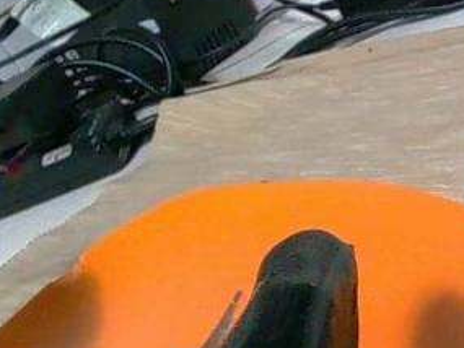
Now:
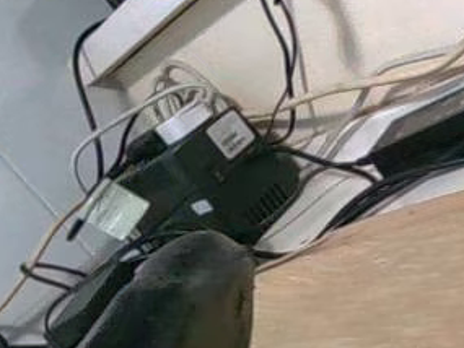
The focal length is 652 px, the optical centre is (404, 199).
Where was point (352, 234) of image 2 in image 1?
[306, 66]
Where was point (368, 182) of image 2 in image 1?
[329, 23]
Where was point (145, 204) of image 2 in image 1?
[86, 14]
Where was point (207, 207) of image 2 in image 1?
[155, 28]
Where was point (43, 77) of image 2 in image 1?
out of view
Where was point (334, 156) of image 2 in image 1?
out of view
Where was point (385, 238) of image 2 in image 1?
[339, 71]
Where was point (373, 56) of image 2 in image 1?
out of view
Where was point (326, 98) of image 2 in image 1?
out of view
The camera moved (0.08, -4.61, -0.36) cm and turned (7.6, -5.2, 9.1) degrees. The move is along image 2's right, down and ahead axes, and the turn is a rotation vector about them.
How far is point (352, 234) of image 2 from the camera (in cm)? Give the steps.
Same point in image 1: (306, 66)
Lens distortion: small
Without the rotation = (306, 66) rotated by (-7.6, 5.2, -9.1) degrees = (354, 167)
Parallax in y = 167 − 234 = -67 px
Pixels from centre = 167 − 199 = -32 px
Depth = (focal length × move down − pixels from centre × move ahead) / parallax = (652 × (-4.61) − (-32) × (-0.36)) / (-67) = (-3005.72 − 11.52) / (-67) = -3017.24 / (-67) = 45.0 cm
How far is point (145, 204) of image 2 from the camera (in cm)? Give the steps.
Same point in image 1: (86, 14)
Lens distortion: small
Without the rotation = (86, 14) rotated by (-7.6, 5.2, -9.1) degrees = (146, 154)
Parallax in y = 154 − 204 = -50 px
Pixels from centre = 154 − 199 = -45 px
Depth = (focal length × move down − pixels from centre × move ahead) / parallax = (652 × (-4.61) − (-45) × (-0.36)) / (-50) = (-3005.72 − 16.2) / (-50) = -3021.92 / (-50) = 60.4 cm
